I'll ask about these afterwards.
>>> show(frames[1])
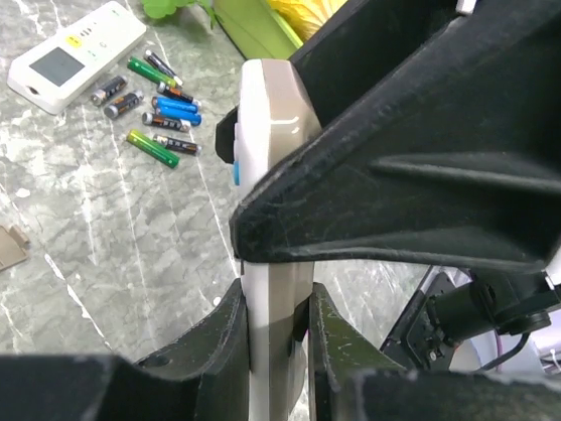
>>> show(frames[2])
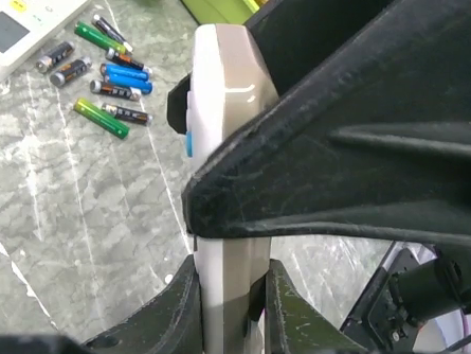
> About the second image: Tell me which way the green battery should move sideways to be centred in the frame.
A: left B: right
B
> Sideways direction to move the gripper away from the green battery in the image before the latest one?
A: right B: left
A
